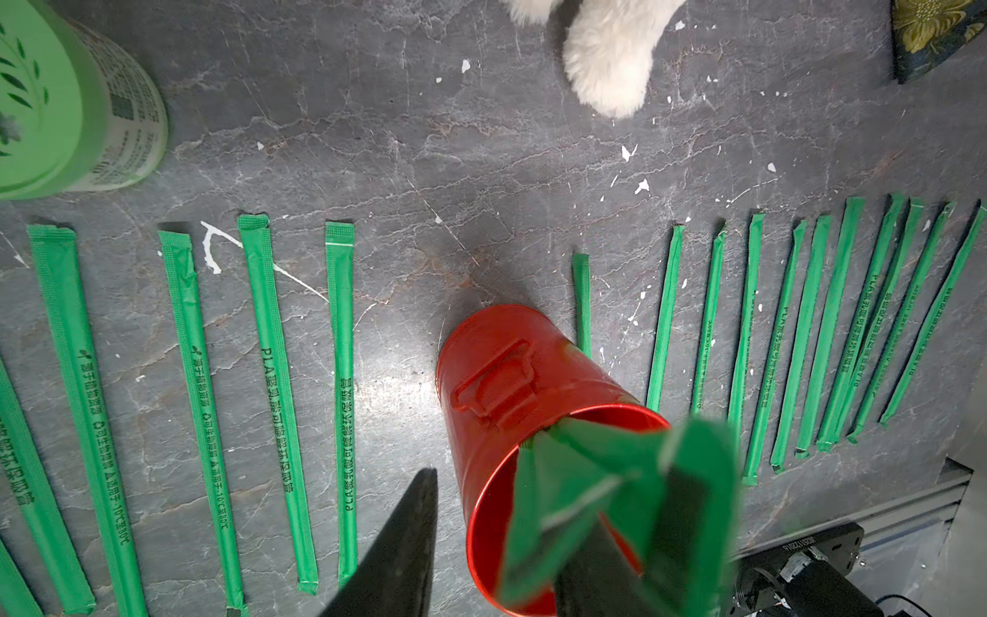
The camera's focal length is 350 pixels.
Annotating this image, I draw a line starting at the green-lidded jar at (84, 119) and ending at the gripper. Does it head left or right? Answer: right
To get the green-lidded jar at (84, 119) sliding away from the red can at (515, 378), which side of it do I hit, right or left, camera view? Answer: right
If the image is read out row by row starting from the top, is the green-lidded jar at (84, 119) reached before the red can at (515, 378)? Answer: yes
